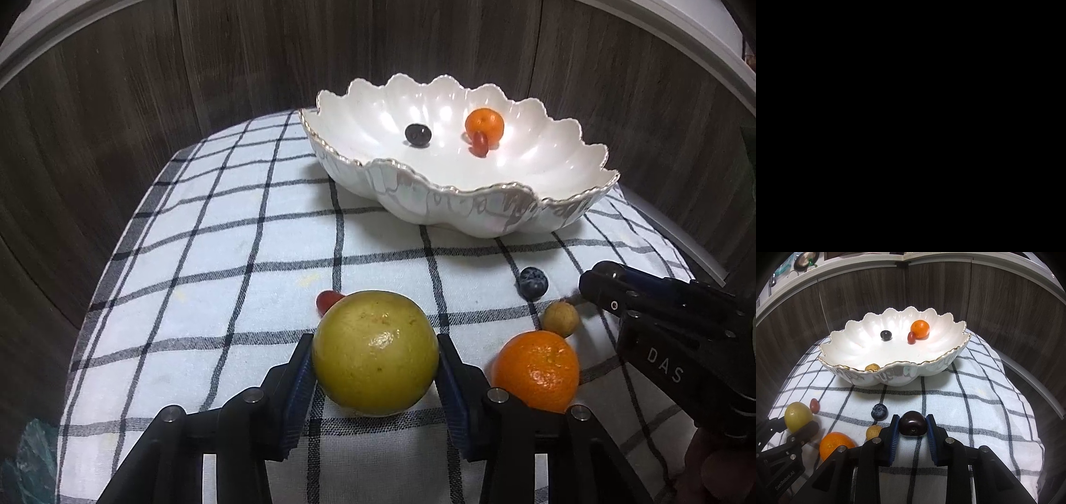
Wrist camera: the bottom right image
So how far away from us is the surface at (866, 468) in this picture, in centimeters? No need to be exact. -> ~5cm.
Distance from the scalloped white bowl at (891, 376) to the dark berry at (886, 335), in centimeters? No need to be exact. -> ~18cm.
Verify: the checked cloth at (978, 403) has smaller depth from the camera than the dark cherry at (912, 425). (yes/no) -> No.
